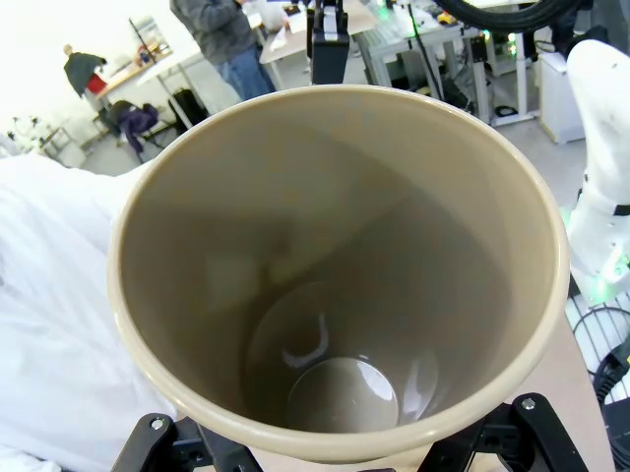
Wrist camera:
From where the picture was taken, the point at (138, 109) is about 3.0 metres away.
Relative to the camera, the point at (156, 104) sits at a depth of 3.4 metres.
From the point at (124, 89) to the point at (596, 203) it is 4.2 metres.
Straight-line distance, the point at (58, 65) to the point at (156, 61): 1.6 metres.
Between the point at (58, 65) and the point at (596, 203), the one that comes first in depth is the point at (596, 203).
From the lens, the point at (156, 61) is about 3.2 metres away.
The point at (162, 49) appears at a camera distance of 3.3 metres.
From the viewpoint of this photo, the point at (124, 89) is 3.2 metres away.
